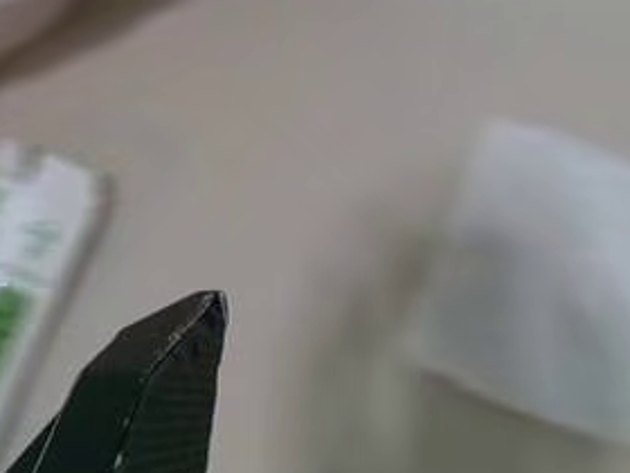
### is the surface at 626,149 closer than 61 cm to the camera
Yep.

### which is nearer, the tissue at 581,280 or the surface at 75,156
The tissue at 581,280.

### What distance separates the surface at 61,64 from the camera?
36.5 cm.

### Say whether the surface at 127,28 is located less than 90 cm from the camera that shot this.
Yep.

